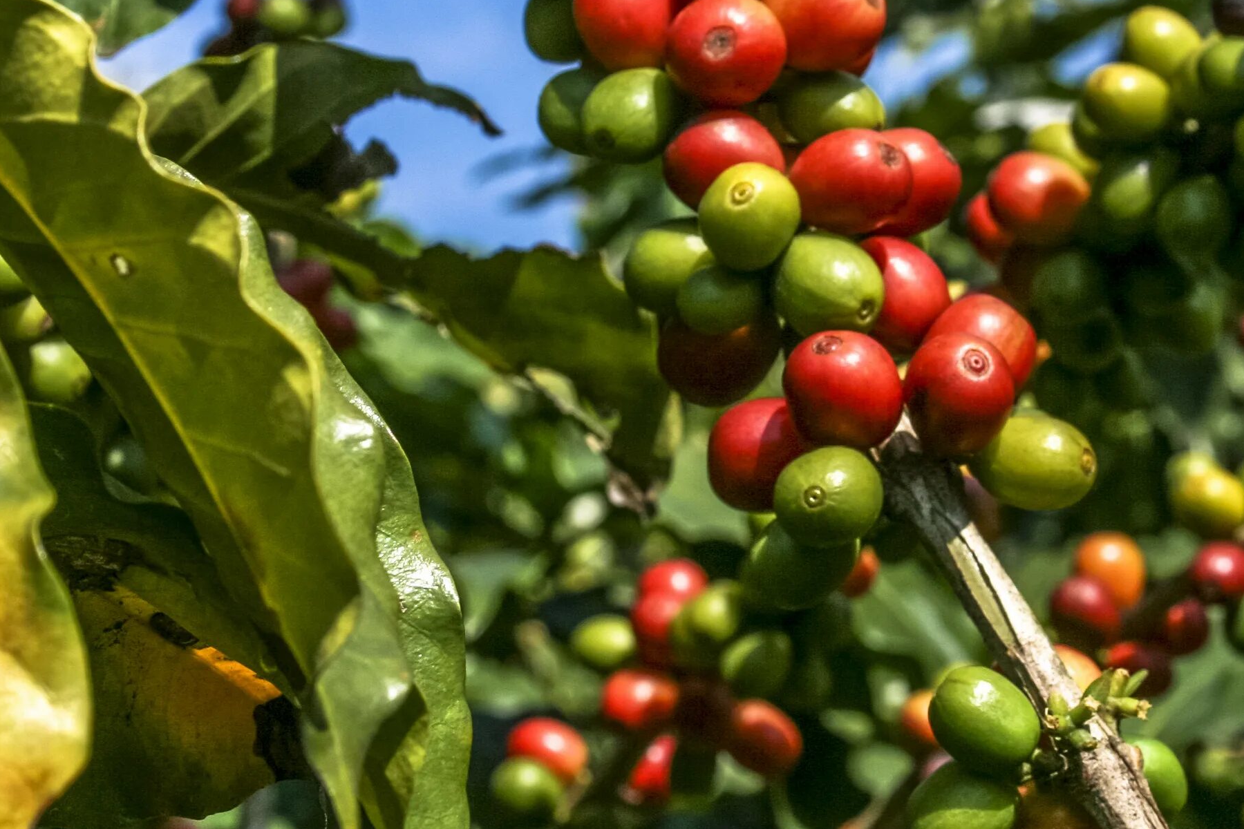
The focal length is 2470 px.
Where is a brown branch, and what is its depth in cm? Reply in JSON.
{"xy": [1043, 682], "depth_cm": 31.2}
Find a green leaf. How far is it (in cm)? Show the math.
Position in the image: (278, 109)
Endpoints: (145, 130), (473, 101)
Span in the image = √((473 − 145)² + (130 − 101)²) = 329 px
True span ≈ 5.4 cm
Depth = focal length × true span / span in the image = 2470 × 5.4 / 329 = 40.5 cm
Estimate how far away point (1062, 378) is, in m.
0.419
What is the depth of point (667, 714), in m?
0.481
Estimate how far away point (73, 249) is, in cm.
28.6
